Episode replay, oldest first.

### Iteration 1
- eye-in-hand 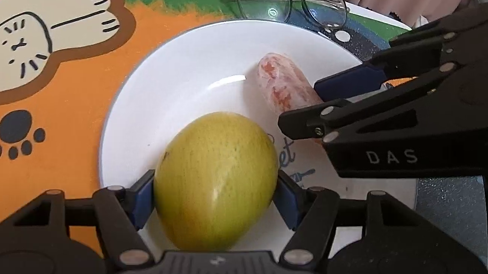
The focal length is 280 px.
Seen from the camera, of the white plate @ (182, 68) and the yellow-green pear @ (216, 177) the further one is the white plate.

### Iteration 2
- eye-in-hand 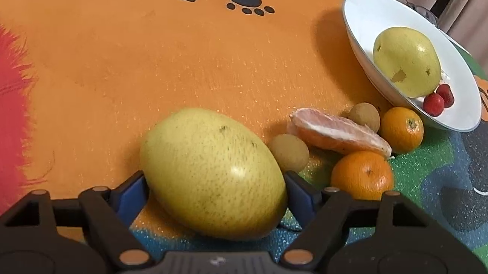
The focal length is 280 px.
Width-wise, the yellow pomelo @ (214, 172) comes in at 5.5 cm.

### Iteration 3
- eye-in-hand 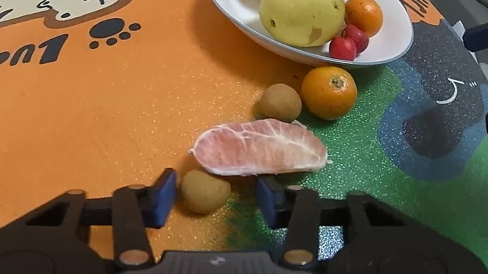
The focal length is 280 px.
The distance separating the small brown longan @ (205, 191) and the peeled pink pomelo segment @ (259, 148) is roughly 3.7 cm.
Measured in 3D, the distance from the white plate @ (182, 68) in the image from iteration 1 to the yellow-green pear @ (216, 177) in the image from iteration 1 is 10.2 cm.
